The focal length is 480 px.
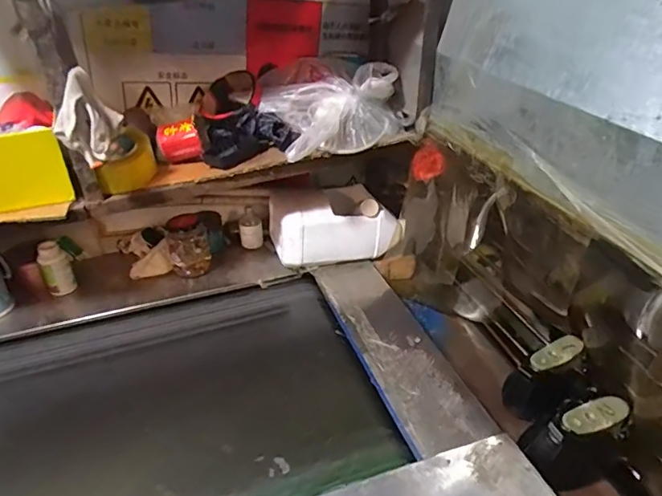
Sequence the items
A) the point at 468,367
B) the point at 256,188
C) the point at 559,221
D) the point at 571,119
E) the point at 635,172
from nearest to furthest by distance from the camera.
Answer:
the point at 635,172, the point at 571,119, the point at 559,221, the point at 468,367, the point at 256,188

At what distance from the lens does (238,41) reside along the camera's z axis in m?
0.978

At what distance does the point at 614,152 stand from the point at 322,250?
599 mm

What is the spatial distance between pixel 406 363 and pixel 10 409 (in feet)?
2.169

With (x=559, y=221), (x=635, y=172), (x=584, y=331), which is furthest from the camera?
(x=584, y=331)

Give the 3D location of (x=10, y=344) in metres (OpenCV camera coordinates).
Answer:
(-0.571, 0.172, 0.853)

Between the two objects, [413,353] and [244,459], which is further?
[413,353]

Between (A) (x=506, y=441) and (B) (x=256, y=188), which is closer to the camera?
(A) (x=506, y=441)

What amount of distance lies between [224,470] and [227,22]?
2.698 feet

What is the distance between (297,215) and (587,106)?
0.566 metres

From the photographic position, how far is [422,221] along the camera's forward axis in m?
1.047

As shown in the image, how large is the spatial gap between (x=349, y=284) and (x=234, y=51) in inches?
21.06

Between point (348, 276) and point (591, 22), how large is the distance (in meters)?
0.624

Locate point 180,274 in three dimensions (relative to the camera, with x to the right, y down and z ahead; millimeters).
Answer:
(-321, 56, 1022)

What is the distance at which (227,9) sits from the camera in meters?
0.946

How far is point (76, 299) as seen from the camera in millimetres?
933

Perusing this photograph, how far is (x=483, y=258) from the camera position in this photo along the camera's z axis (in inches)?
51.27

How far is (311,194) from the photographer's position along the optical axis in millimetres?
1118

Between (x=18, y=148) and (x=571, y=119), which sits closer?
(x=571, y=119)

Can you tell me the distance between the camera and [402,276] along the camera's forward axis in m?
1.095

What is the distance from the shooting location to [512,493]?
612mm

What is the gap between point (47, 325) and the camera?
0.879m

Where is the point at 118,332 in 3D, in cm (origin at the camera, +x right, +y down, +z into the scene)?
(-39.4, 15.7, 88.8)
